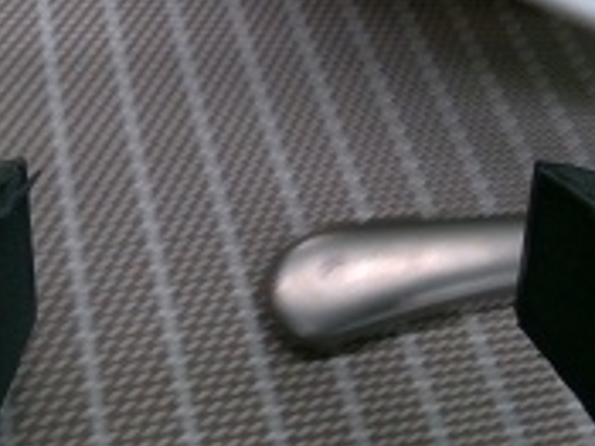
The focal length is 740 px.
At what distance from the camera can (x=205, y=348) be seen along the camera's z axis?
0.379ft

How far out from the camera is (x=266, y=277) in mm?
120

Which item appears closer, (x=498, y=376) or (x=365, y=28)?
(x=498, y=376)

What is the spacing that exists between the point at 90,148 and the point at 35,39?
26mm

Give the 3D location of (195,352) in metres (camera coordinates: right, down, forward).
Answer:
(-0.016, 0.020, 0.115)

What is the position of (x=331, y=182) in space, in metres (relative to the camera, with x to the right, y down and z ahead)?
(0.006, -0.008, 0.136)

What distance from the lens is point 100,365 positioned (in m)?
0.109

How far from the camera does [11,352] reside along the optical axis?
0.274 ft

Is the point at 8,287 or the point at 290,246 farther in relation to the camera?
the point at 290,246

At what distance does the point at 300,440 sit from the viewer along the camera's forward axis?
11.3 cm

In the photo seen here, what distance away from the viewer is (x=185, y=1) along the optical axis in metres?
0.145

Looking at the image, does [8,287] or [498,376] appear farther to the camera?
[498,376]

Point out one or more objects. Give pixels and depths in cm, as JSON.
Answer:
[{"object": "knife", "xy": [396, 270], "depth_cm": 12.4}]

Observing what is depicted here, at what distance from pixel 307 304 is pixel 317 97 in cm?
4.6

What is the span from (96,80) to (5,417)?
6.1 centimetres

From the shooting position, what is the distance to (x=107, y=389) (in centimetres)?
10.8

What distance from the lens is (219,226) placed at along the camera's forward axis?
0.125 metres

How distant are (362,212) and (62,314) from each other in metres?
0.055
